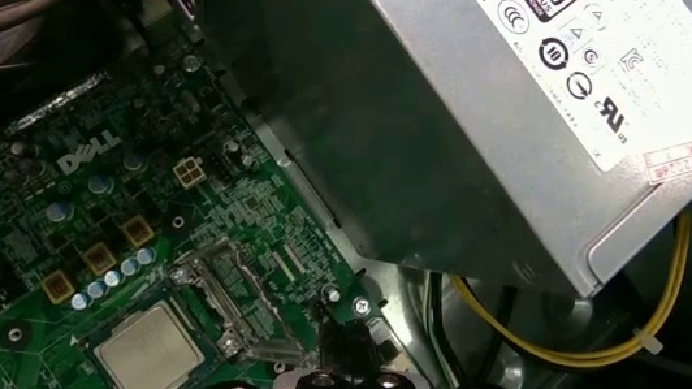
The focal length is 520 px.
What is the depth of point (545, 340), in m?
0.25
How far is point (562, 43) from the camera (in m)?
0.10
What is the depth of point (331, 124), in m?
0.16
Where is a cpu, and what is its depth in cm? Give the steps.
Position in the image: (148, 351)
Endpoints: (113, 381), (186, 331)
Apparent span = sqrt((186 - 113)^2 + (381 - 331)^2) = 88 px
Real span: about 3.3 cm
Distance from the camera = focal length * real span / apparent span = 520 * 3.3 / 88 = 19.5 cm
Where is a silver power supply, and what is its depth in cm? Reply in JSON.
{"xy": [484, 18], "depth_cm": 10.2}
